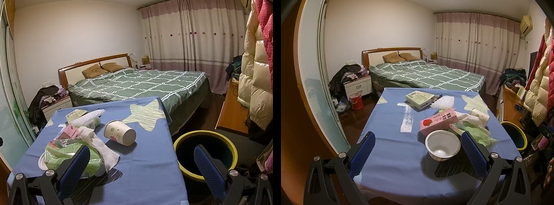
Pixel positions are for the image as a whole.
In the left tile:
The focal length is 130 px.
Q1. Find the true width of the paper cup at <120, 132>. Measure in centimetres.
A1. about 6.0 cm

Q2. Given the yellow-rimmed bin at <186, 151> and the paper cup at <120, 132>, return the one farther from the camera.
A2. the yellow-rimmed bin

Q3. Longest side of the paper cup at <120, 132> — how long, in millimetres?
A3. about 103 mm

